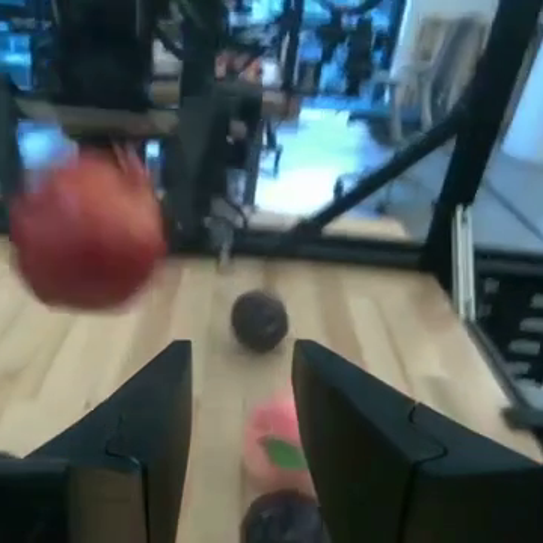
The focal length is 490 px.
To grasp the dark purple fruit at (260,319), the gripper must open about 62 millimeters.
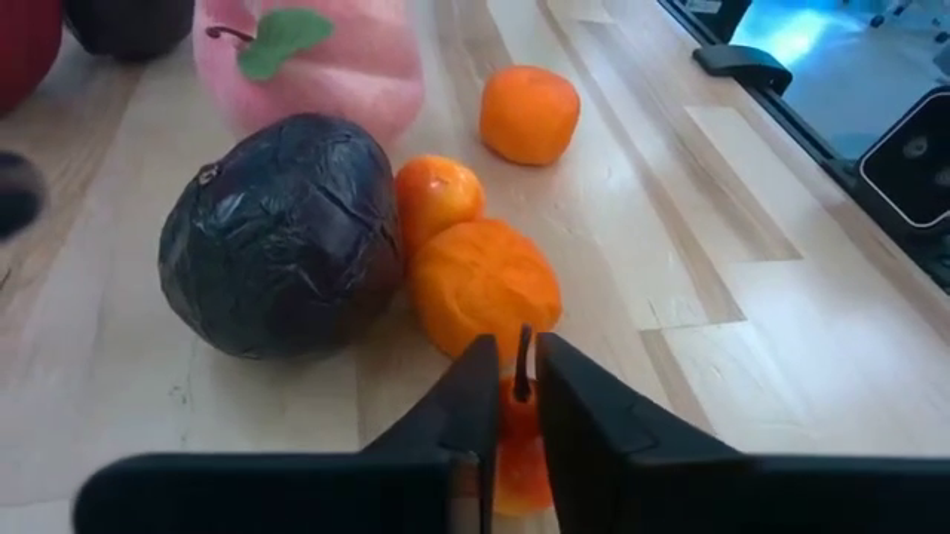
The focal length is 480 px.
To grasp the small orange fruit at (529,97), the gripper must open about 40 millimeters.
